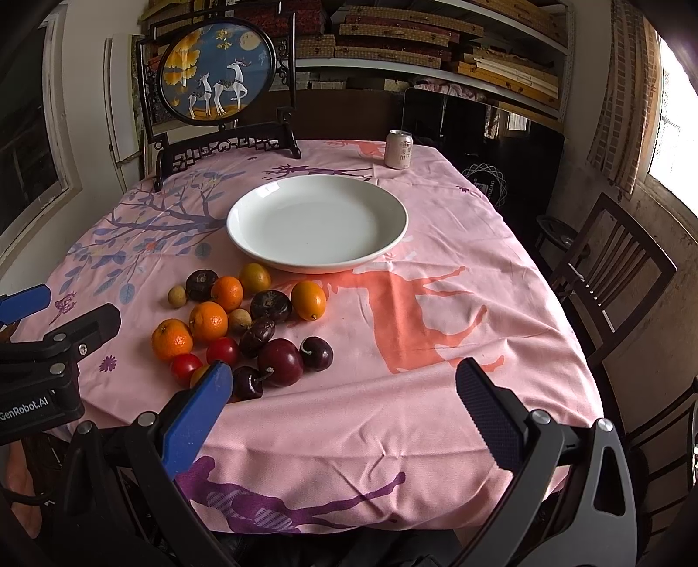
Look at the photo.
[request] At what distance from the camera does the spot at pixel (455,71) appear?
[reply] ~92.8 centimeters
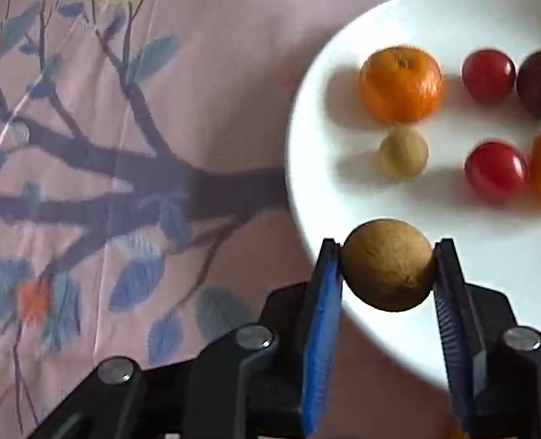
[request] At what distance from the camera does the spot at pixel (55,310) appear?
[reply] ~22.3 centimeters
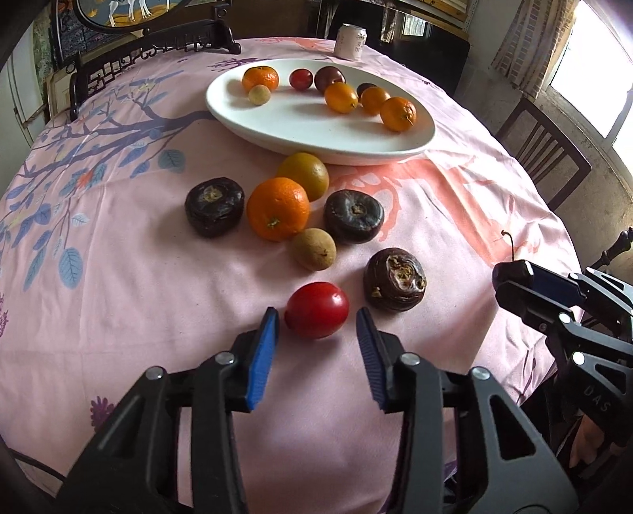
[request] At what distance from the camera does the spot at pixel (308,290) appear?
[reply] ~11.8 centimeters
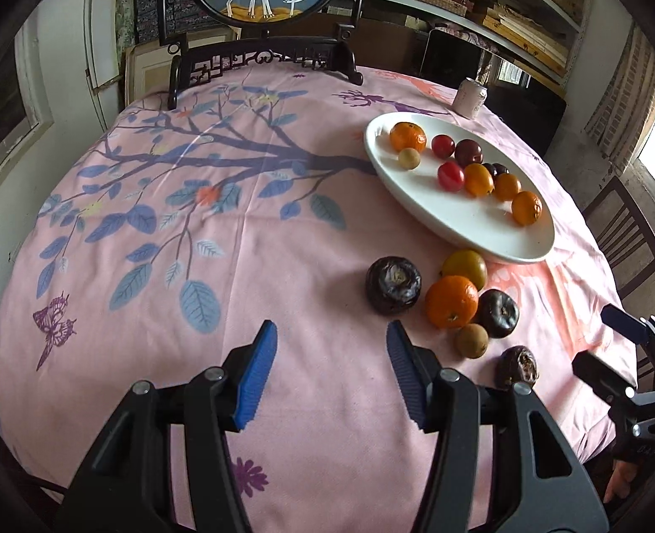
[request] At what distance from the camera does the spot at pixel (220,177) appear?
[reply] ~22.8 centimeters
